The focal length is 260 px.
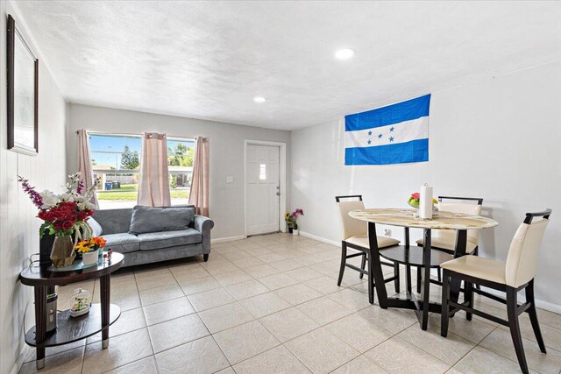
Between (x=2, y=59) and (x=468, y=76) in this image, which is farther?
(x=468, y=76)

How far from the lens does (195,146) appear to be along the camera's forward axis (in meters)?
4.86

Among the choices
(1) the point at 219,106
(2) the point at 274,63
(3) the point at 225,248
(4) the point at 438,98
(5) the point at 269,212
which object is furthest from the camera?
(5) the point at 269,212

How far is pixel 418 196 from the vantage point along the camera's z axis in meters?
2.56

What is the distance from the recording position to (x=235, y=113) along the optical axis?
4434 mm

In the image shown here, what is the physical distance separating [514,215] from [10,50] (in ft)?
14.4

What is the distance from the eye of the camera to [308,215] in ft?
18.5

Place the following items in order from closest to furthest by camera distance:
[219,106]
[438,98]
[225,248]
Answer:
[438,98] → [219,106] → [225,248]

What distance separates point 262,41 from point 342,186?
10.4ft

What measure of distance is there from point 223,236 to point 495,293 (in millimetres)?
4189

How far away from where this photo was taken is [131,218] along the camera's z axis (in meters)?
3.99

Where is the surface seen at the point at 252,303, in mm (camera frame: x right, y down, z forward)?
(-291, 1191, 2686)

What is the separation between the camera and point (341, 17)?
1.82 meters

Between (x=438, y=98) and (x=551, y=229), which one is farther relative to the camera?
(x=438, y=98)

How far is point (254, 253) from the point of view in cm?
444

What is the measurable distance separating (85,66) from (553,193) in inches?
186

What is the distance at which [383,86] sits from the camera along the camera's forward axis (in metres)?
3.14

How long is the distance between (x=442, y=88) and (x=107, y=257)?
3961mm

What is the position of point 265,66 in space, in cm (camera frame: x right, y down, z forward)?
(-15, -120, 260)

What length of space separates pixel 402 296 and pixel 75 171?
15.5ft

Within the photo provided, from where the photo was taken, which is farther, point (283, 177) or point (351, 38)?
point (283, 177)

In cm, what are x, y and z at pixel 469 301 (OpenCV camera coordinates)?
(166, 101, 231)

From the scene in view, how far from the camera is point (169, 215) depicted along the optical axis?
4.05 meters
